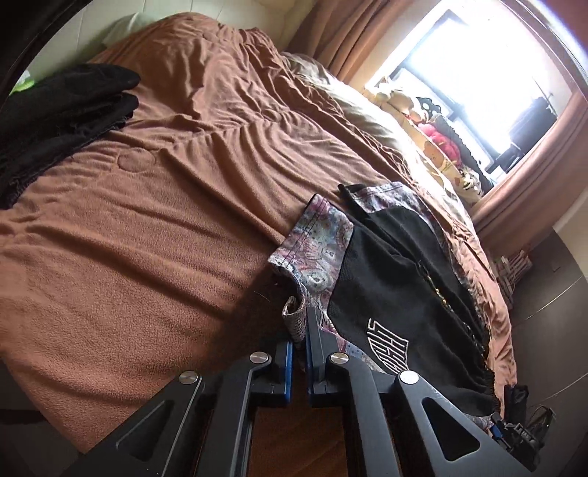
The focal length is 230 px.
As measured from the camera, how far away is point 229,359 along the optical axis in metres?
0.156

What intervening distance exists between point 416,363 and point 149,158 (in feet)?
1.441

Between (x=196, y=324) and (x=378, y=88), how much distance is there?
5.615 ft

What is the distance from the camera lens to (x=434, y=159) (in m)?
1.303

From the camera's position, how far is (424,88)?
5.062ft

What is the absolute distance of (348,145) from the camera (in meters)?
0.576

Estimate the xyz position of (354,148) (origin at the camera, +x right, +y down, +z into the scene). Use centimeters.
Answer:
(16.9, -30.5, 57.8)

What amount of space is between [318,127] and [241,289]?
50.4 centimetres

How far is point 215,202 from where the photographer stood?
241mm

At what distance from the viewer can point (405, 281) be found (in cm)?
31.5

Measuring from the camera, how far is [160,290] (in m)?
0.158

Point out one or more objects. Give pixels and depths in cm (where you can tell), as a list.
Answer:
- pants [397, 278]: 30.8 cm
- brown bedspread [165, 219]: 20.1 cm
- brown curtains [352, 33]

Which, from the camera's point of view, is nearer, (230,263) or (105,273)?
(105,273)

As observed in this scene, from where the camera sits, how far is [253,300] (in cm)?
19.9

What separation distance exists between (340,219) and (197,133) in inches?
10.76

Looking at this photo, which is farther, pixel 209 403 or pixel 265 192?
pixel 265 192

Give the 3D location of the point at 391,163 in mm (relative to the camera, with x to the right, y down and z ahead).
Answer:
(347, -330, 705)

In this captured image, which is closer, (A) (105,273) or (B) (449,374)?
(A) (105,273)
